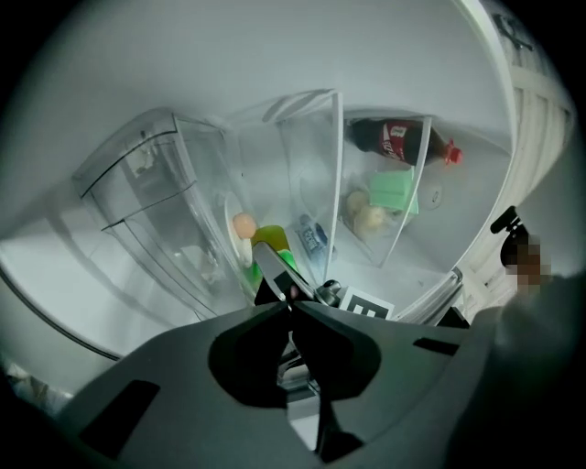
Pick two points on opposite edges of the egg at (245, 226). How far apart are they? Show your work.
Real size: about 5.3 cm
Edges: (238, 213), (251, 238)
Apparent size = sqrt((251 - 238)^2 + (238 - 213)^2) = 28 px
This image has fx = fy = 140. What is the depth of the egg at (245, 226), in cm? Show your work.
Distance = focal length * real size / apparent size = 140 * 5.3 / 28 = 26.5 cm
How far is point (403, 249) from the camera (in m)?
0.408
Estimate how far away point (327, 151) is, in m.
0.403
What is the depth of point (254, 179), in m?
0.406
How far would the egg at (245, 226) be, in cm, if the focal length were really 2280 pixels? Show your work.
Distance = focal length * real size / apparent size = 2280 * 5.3 / 28 = 431.6 cm
